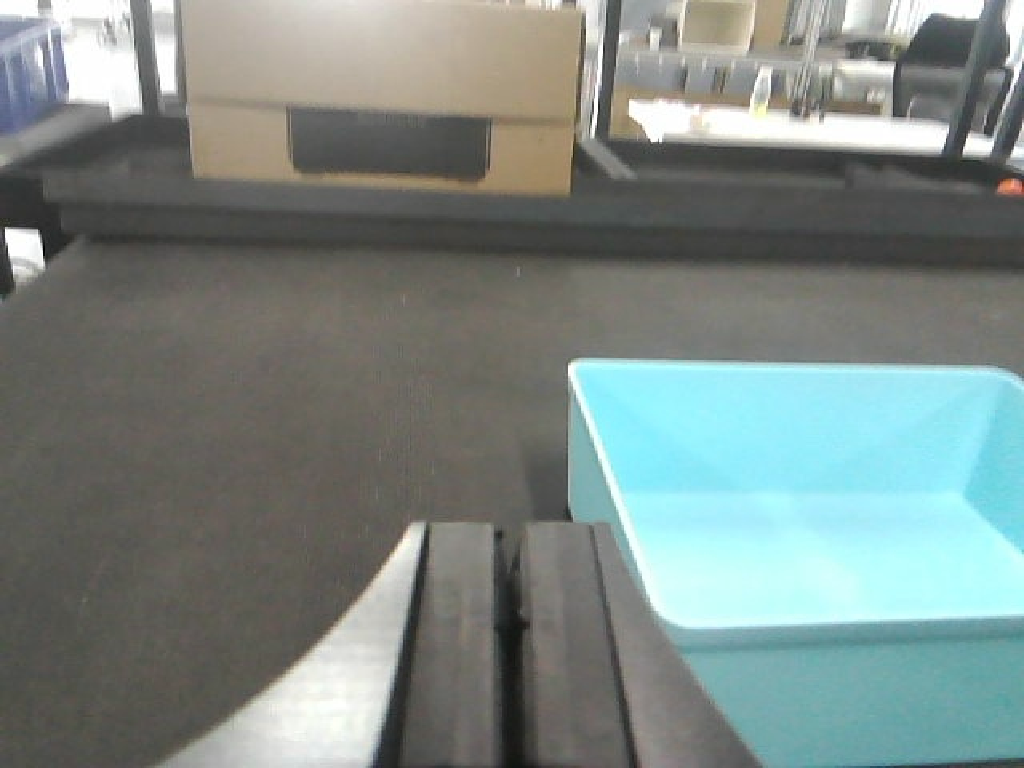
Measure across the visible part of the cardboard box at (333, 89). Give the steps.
Actual span ≈ 44.5 cm
Edge pixels: (188, 84), (576, 100)
Span in the image = √((576 − 188)² + (100 − 84)²) = 388 px
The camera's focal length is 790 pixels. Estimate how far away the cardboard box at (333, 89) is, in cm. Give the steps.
Depth = focal length × actual span / span in the image = 790 × 44.5 / 388 = 90.6 cm
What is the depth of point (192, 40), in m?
0.823
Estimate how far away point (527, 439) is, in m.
0.599
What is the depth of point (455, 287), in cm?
85.4
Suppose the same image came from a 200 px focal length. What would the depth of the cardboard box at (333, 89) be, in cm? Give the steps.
Depth = focal length × actual span / span in the image = 200 × 44.5 / 388 = 22.9 cm
